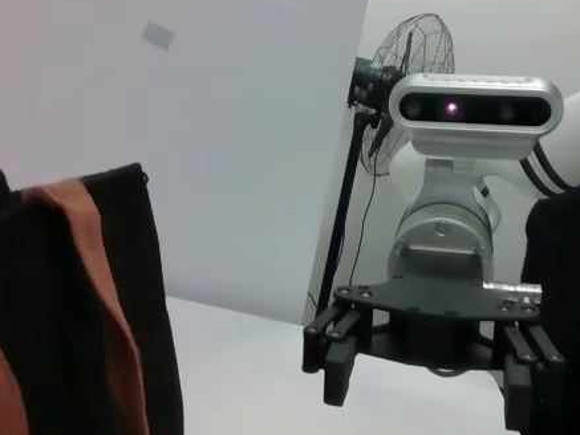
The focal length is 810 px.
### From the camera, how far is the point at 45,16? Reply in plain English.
The point at 45,16 has a depth from the camera of 32.3 inches.

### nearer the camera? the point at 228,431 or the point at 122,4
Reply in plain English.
The point at 228,431 and the point at 122,4 differ in depth, and the closer of them is the point at 228,431.

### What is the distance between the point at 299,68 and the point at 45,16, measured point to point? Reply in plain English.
A string stretched from the point at 299,68 to the point at 45,16 would measure 10.4 inches.

